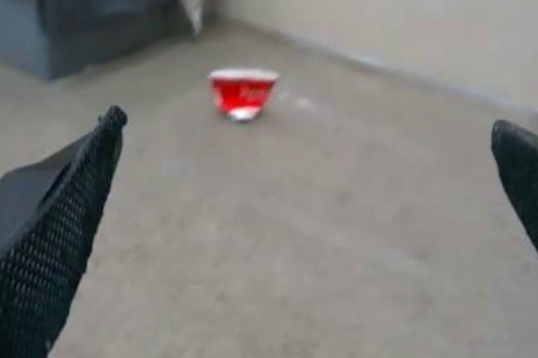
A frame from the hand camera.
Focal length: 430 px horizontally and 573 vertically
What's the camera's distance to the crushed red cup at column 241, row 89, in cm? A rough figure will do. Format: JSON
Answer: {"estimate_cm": 99}
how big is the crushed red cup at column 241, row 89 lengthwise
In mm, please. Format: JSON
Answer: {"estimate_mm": 127}
